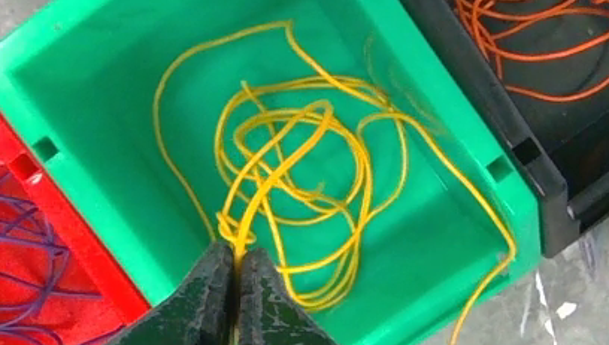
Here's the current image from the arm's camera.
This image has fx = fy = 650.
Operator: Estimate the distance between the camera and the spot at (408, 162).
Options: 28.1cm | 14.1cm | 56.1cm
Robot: 28.1cm
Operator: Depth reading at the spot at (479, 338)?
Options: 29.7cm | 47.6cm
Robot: 29.7cm
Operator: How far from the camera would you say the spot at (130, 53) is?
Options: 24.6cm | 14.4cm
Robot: 24.6cm
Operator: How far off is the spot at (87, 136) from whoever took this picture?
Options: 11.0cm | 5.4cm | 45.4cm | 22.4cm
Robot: 22.4cm
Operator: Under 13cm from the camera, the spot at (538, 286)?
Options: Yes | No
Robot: No
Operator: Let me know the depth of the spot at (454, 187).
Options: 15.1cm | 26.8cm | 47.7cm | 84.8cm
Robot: 26.8cm
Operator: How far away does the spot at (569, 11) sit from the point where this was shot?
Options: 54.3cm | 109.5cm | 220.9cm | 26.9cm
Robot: 26.9cm
